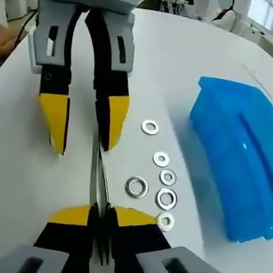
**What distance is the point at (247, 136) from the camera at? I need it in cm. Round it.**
21 centimetres

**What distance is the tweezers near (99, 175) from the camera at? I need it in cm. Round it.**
14 centimetres

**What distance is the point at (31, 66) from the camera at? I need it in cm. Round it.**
10 centimetres

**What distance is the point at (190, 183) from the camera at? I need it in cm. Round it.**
15 centimetres

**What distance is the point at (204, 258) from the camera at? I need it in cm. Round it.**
11 centimetres

